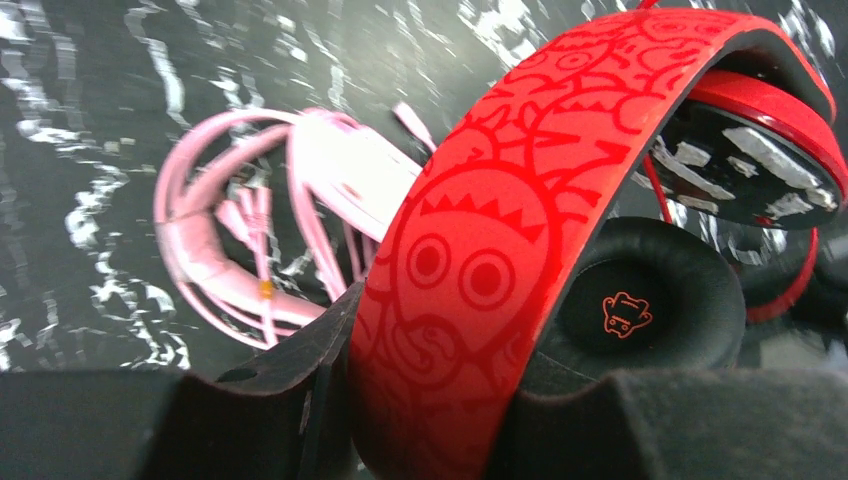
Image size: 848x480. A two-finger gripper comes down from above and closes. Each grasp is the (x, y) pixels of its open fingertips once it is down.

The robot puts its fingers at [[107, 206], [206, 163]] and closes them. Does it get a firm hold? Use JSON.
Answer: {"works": false, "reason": "slips"}

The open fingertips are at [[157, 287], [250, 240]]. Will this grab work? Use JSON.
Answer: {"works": true}

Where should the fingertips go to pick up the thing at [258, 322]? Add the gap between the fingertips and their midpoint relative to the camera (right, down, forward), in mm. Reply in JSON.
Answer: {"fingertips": [[159, 246], [270, 201]], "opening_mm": 90, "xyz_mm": [-152, -15, 326]}

